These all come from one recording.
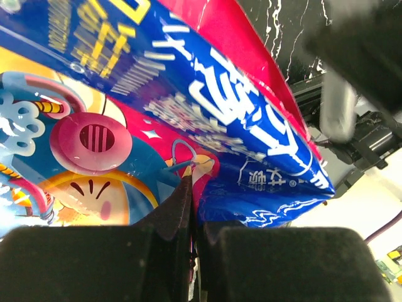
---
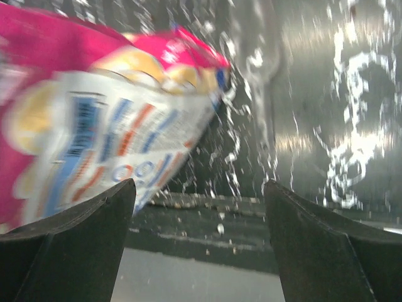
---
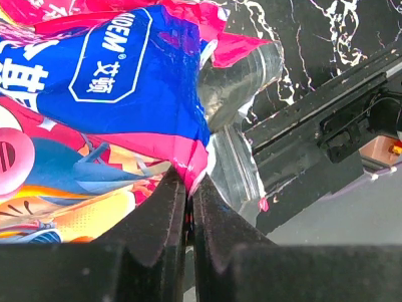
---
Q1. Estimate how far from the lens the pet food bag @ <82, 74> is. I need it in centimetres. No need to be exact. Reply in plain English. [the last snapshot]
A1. It's about 14 cm away.

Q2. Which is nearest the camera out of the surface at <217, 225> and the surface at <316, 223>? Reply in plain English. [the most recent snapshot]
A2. That's the surface at <217, 225>.

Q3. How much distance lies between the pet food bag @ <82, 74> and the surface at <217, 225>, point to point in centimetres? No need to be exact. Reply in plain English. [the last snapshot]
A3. Just about 8 cm.

